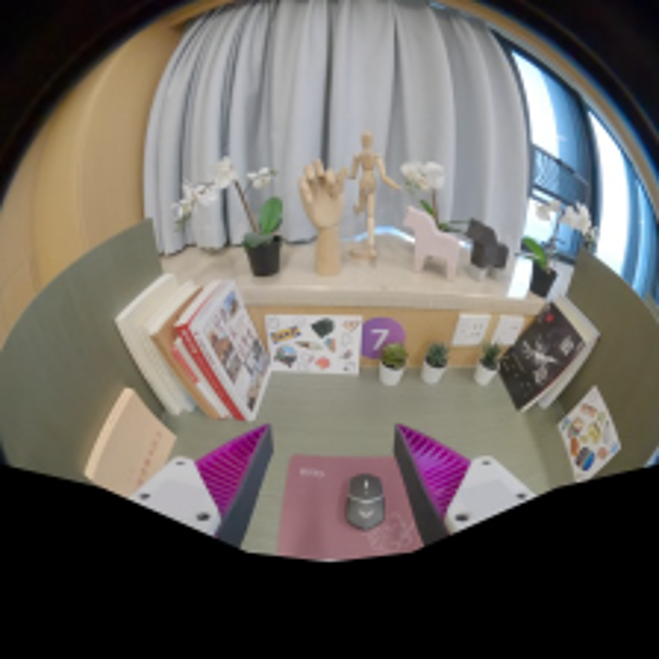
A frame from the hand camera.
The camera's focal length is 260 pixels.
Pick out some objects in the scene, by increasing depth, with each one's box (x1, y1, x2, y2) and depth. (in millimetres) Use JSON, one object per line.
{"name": "gray computer mouse", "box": [347, 474, 385, 530], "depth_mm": 316}
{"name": "pink mouse pad", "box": [277, 456, 424, 562], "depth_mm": 324}
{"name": "book", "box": [144, 282, 229, 418], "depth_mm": 379}
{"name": "book", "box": [177, 279, 271, 421], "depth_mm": 434}
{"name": "book", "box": [115, 274, 194, 415], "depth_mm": 451}
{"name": "wooden hand model", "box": [297, 159, 347, 277], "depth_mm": 466}
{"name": "white orchid plant", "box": [400, 162, 459, 232], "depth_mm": 499}
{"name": "wooden mannequin figure", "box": [347, 132, 400, 259], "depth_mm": 504}
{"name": "white orchid plant", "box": [174, 156, 282, 247], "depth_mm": 528}
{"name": "pink horse figurine", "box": [403, 206, 459, 279], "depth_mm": 529}
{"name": "small potted succulent", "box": [474, 341, 503, 385], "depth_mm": 550}
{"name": "small potted succulent", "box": [421, 341, 450, 385], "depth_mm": 551}
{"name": "small potted succulent", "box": [380, 344, 409, 385], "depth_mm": 559}
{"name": "purple round sign", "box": [362, 318, 406, 359], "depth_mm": 574}
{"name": "sticker sheet", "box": [265, 315, 362, 374], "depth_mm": 587}

